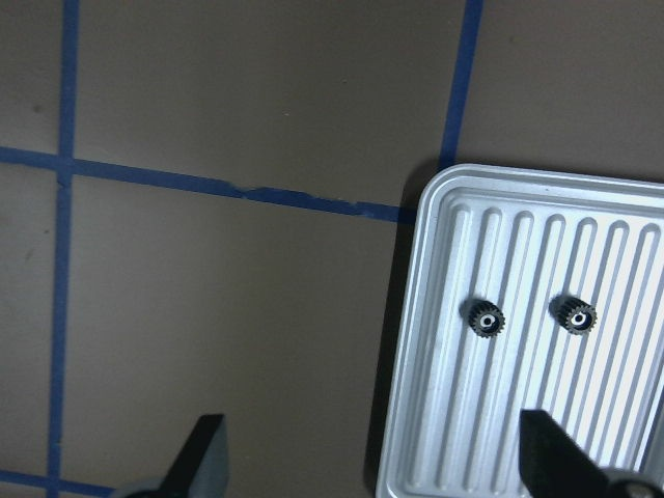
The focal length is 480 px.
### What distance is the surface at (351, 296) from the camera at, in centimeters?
31.8 centimeters

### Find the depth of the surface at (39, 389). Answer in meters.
0.342 meters

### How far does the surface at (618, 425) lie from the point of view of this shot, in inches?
13.0 inches

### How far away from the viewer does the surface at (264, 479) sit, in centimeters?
35.1 centimeters

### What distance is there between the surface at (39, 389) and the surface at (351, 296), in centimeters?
23.2 centimeters

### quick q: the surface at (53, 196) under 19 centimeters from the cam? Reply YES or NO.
NO

